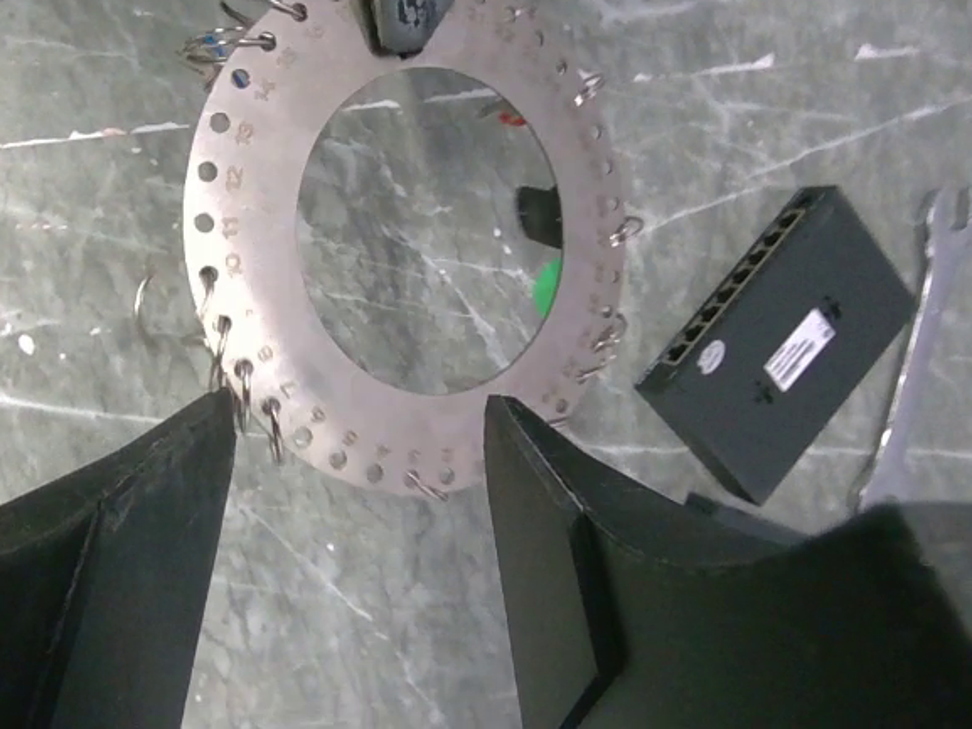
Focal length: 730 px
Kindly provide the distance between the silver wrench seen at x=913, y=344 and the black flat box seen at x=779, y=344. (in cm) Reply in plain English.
I get 13.0 cm.
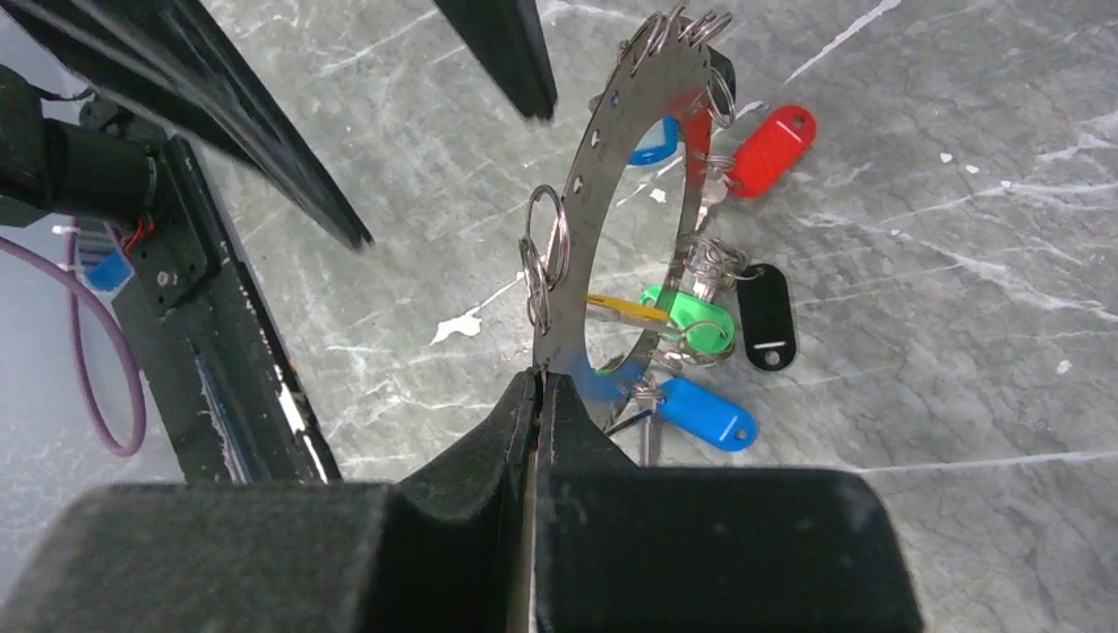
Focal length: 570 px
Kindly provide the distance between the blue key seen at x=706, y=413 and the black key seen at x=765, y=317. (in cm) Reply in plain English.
I get 5.1 cm.
